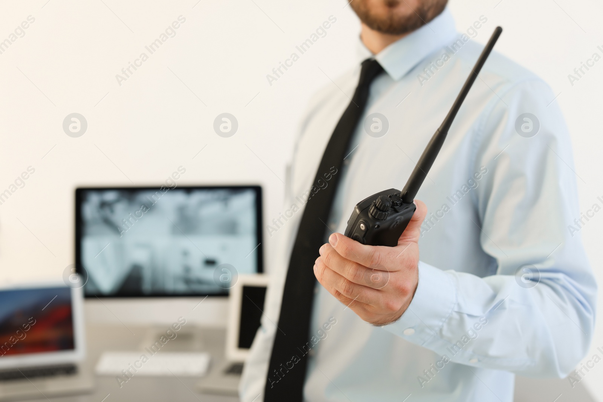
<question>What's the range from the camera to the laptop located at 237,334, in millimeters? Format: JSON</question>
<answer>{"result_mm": 1761}</answer>
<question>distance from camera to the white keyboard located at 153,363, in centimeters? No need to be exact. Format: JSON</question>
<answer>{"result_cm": 174}</answer>
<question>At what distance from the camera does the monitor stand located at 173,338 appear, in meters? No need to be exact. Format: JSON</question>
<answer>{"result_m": 1.90}</answer>
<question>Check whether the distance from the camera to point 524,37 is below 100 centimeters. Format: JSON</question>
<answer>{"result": false}</answer>
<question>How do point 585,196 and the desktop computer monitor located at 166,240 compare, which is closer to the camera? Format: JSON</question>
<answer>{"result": "point 585,196"}</answer>
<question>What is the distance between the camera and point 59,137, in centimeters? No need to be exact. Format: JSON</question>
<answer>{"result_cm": 190}</answer>
